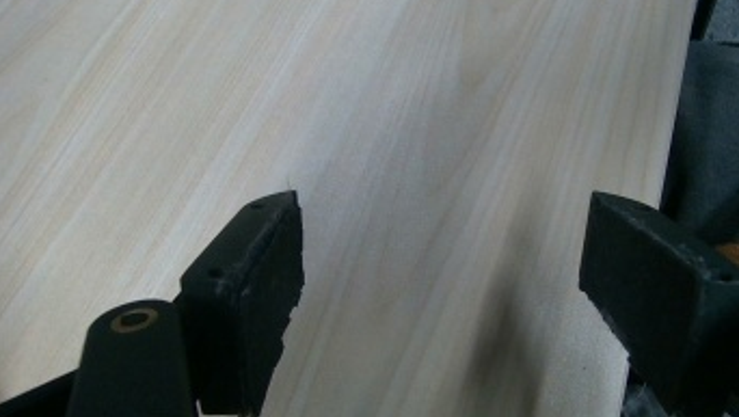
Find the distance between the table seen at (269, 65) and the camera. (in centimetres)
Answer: roughly 18.8 cm
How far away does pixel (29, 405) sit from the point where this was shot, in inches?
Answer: roughly 2.6 in
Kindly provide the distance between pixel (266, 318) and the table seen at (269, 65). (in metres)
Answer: roughly 0.131 m
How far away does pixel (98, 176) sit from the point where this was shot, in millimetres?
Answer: roughly 182 mm
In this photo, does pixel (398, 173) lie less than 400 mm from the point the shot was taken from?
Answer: yes
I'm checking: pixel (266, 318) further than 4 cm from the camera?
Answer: yes
